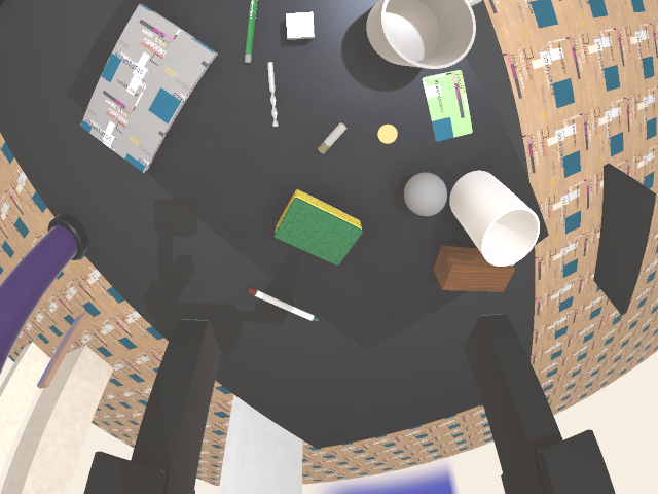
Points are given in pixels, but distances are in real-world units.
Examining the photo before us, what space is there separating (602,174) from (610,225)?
1.002 feet

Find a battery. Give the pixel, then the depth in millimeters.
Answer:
(332, 138), 359 millimeters

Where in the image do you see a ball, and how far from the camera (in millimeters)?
(426, 193), 357 millimeters

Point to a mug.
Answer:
(422,31)

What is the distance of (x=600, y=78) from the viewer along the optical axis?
0.893 m

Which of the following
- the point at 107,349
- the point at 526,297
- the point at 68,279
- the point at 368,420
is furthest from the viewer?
the point at 107,349

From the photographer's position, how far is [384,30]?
0.221 meters

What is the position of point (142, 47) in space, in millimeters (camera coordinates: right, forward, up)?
(-226, 277, 241)

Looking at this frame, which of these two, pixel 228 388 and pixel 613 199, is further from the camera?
pixel 613 199

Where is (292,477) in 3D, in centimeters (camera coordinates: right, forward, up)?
(-18.8, 129.5, -118.1)

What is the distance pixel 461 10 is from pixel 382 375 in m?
0.686

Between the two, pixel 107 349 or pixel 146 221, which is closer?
pixel 146 221

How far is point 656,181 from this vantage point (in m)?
1.162

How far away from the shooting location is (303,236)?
41.3 centimetres

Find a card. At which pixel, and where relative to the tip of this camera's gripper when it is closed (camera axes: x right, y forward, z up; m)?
(447,105), offset (0.141, 0.223, 0.212)

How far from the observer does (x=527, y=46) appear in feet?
2.858

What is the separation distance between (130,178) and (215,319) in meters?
0.299

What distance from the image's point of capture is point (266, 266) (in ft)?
1.569

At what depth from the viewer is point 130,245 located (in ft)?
1.485

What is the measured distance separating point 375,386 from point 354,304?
300 millimetres

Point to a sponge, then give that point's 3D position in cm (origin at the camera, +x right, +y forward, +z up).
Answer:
(318, 227), at (-1.4, 40.6, 2.5)

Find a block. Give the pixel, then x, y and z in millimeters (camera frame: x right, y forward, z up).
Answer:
(299,26), at (-31, 269, 230)

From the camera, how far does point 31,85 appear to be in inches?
11.00
